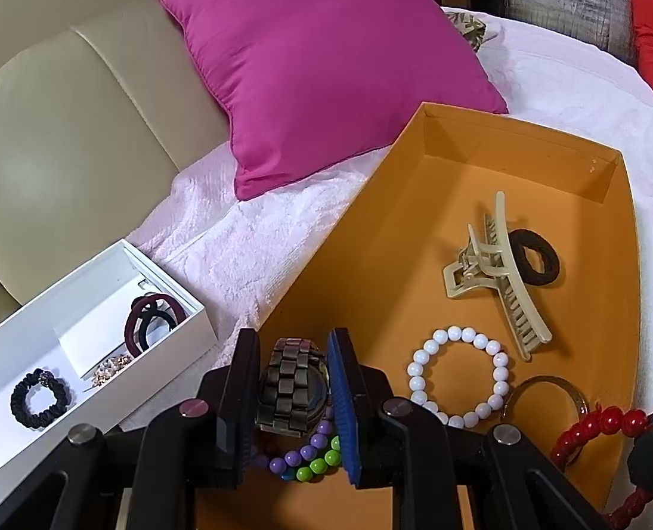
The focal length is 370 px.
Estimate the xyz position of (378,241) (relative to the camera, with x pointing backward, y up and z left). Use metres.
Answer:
(-0.293, 0.018, -0.042)

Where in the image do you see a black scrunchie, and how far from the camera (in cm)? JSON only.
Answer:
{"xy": [40, 398], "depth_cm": 21.4}

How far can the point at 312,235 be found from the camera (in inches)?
12.16

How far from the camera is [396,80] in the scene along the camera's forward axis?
34.4 centimetres

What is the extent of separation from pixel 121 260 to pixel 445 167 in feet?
1.07

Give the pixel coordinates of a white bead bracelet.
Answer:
(459, 381)

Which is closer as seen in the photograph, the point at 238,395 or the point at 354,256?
the point at 238,395

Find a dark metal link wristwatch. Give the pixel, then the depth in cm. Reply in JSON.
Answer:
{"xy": [292, 391], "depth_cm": 10.9}

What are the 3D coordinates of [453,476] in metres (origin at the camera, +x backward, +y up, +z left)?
(-0.061, -0.042, -0.026)

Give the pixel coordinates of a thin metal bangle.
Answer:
[548,387]

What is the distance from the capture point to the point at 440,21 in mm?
390

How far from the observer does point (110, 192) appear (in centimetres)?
32.3

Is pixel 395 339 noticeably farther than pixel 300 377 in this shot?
Yes

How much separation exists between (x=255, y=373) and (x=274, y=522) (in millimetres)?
135

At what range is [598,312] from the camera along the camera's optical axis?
0.711ft

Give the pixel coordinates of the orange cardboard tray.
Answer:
[626,254]

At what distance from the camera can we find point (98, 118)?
30.7 cm

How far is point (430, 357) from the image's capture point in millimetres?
222

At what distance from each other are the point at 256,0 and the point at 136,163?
0.694ft

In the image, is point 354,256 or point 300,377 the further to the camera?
point 354,256

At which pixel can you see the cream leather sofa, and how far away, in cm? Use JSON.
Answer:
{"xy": [50, 122], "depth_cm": 28.0}

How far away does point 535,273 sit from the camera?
0.23 meters

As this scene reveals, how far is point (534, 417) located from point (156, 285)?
303 mm
